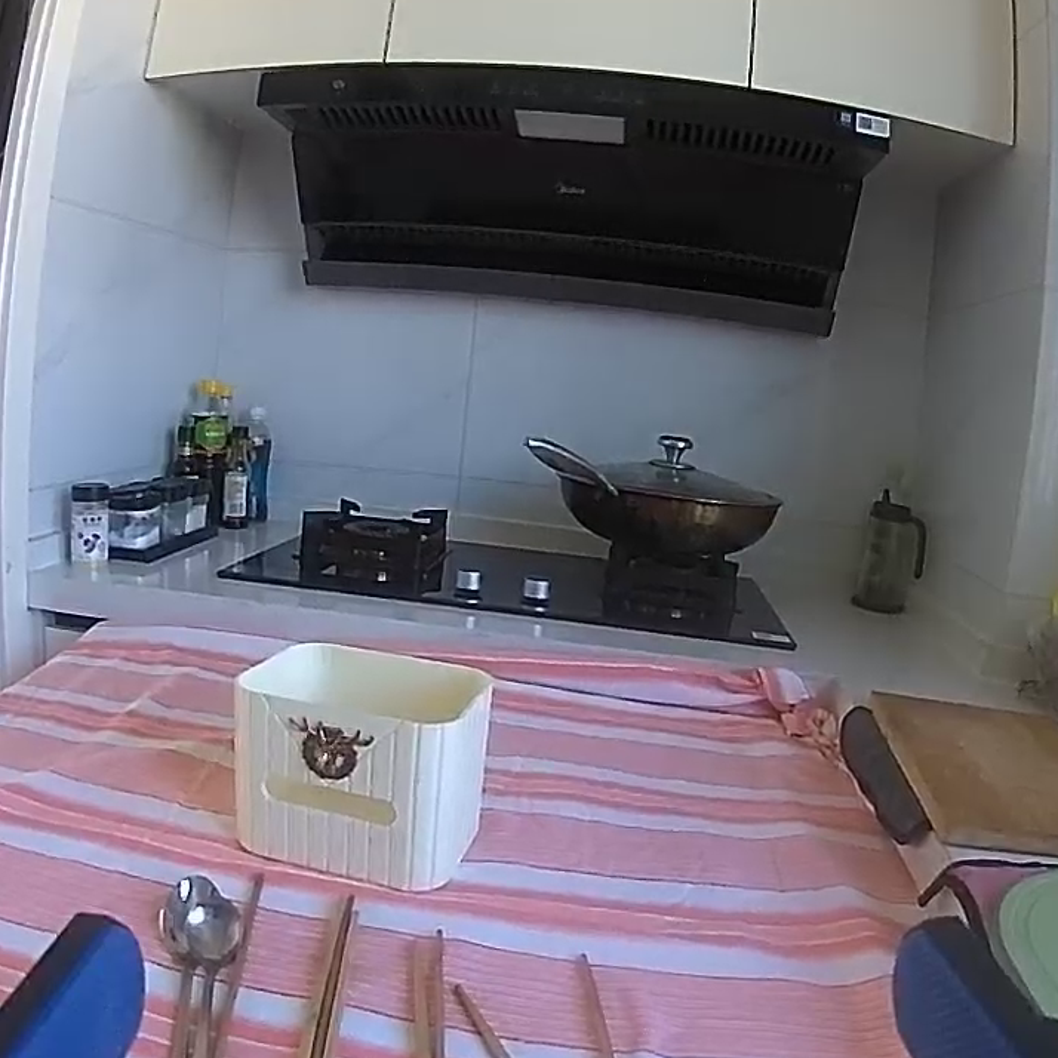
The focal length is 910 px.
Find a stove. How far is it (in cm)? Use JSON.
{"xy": [353, 550], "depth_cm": 128.2}
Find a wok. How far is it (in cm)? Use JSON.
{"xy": [666, 510], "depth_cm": 115.1}
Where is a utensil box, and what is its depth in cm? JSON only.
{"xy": [362, 750], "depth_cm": 57.6}
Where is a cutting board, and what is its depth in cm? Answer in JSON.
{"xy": [1012, 784], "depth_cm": 66.8}
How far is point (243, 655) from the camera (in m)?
1.013
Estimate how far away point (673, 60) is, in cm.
101.3
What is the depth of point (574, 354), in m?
1.508
